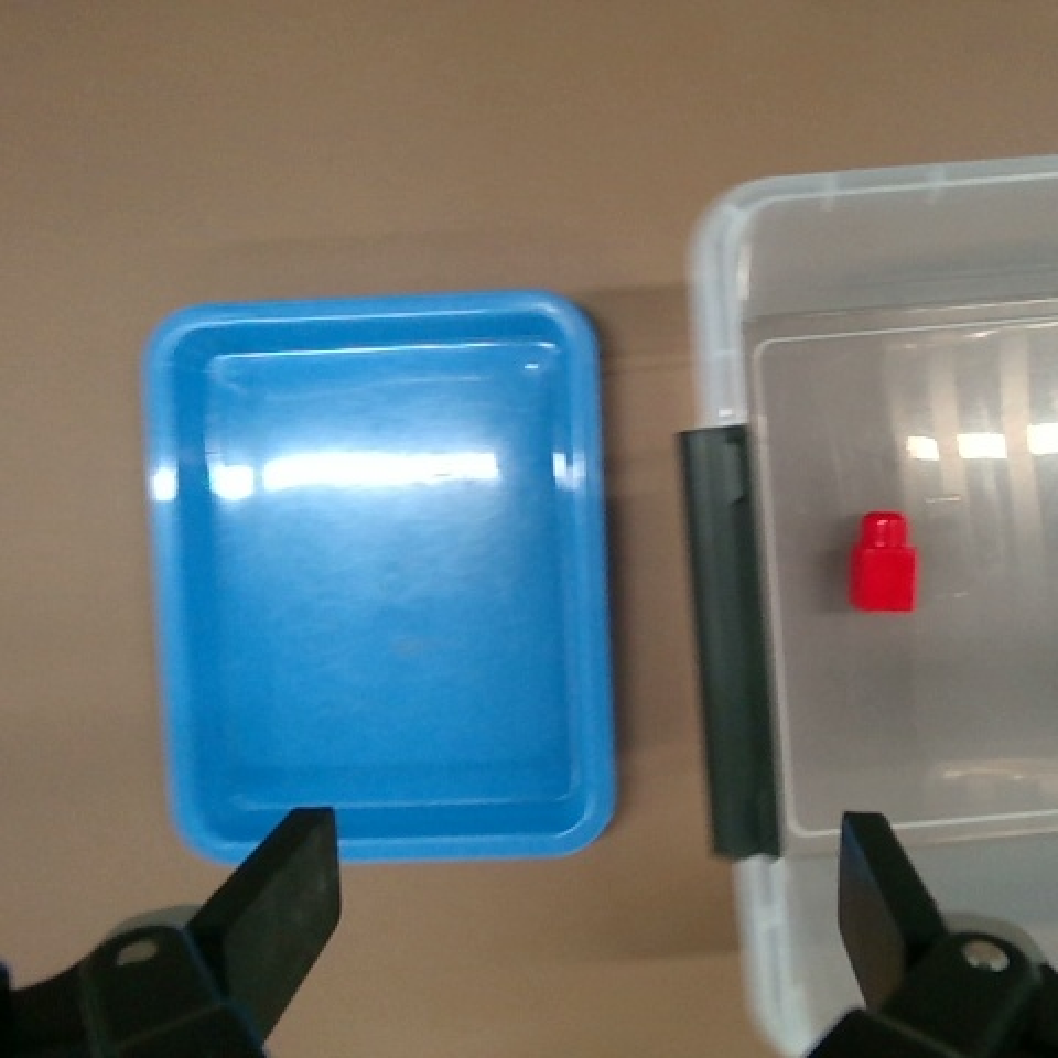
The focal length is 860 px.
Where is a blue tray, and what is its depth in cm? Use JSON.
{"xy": [378, 519], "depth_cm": 52.3}
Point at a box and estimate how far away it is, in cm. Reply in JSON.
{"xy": [922, 336], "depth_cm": 51.4}
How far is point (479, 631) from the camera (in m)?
0.53
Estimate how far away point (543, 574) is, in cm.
52.5
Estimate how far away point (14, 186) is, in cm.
51.3
